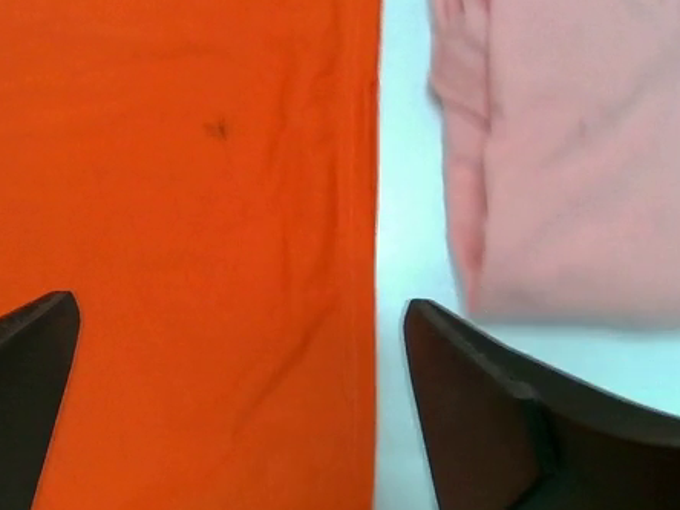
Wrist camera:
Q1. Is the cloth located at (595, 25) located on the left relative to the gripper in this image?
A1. No.

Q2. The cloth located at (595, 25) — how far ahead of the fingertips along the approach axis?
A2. ~0.20 meters.

